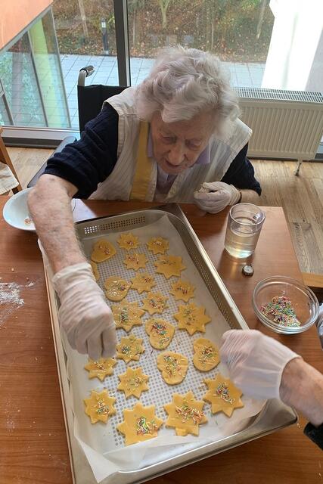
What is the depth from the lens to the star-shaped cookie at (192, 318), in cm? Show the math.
Edges: (177, 307), (209, 322)
True span parallel to the image plane ~ 10.3 cm
Span in the image = sqrt((209 - 177)**2 + (322 - 307)**2) = 35 px
Focal length ~ 360 px
Depth = focal length * true span / span in the image = 360 * 10.3 / 35 = 105.9 cm
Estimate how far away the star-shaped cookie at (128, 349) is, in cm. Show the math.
Edges: (129, 335), (128, 363)
True span parallel to the image plane ~ 7.6 cm
Span in the image = sqrt((129 - 128)**2 + (363 - 335)**2) = 28 px
Depth = focal length * true span / span in the image = 360 * 7.6 / 28 = 97.7 cm
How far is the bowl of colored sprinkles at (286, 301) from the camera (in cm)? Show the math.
Edges: (252, 305), (319, 305)
True span parallel to the image plane ~ 19.3 cm
Span in the image = 319 - 252 = 67 px
Depth = focal length * true span / span in the image = 360 * 19.3 / 67 = 103.7 cm
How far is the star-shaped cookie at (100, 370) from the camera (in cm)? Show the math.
Edges: (84, 366), (115, 365)
True span parallel to the image plane ~ 8.0 cm
Span in the image = sqrt((115 - 84)**2 + (366 - 365)**2) = 31 px
Depth = focal length * true span / span in the image = 360 * 8.0 / 31 = 92.9 cm
